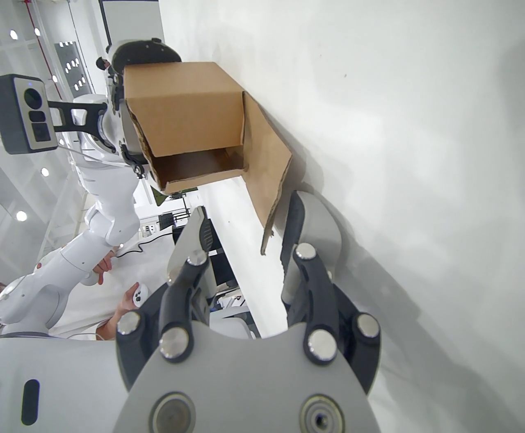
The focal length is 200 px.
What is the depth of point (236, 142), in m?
0.160
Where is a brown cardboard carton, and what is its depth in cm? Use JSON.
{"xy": [201, 131], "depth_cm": 14.3}
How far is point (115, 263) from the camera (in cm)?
74.2
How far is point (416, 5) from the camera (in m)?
0.040
